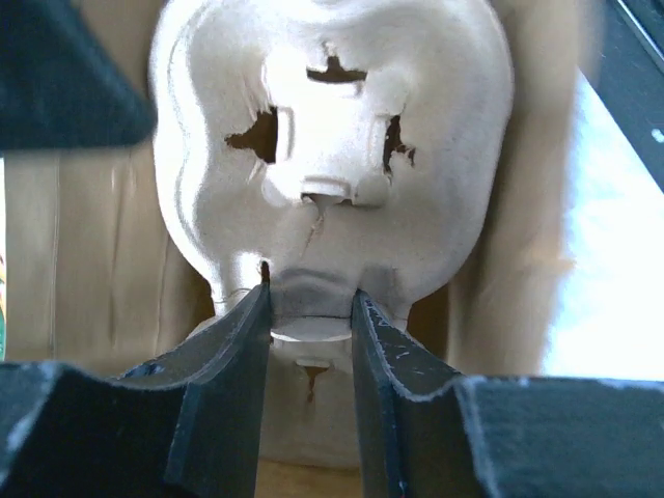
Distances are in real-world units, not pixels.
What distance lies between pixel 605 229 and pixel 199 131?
0.257 m

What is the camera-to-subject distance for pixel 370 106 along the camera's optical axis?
4.82 inches

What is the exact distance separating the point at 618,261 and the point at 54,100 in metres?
0.299

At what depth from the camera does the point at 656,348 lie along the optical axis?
0.249 m

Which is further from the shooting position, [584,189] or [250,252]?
[584,189]

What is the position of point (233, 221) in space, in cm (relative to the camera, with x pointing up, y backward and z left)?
(1.0, -13.3, 3.2)

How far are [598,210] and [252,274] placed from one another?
23.6cm

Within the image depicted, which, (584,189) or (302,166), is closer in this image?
(302,166)

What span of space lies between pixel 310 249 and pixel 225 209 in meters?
0.031

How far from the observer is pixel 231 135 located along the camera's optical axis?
125 mm

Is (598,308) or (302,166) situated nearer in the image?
(302,166)

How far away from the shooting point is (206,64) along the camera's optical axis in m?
0.112

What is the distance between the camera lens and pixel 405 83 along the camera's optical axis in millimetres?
119

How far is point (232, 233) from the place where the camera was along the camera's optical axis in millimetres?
134

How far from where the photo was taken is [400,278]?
139 millimetres

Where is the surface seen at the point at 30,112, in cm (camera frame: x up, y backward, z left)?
(3.2, -9.2, 6.9)

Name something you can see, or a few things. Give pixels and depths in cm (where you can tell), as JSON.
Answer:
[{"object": "pulp carrier", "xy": [436, 125]}, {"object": "pale moulded-pulp cup carrier", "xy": [332, 176], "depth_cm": 13.3}]

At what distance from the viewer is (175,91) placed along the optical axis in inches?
4.43
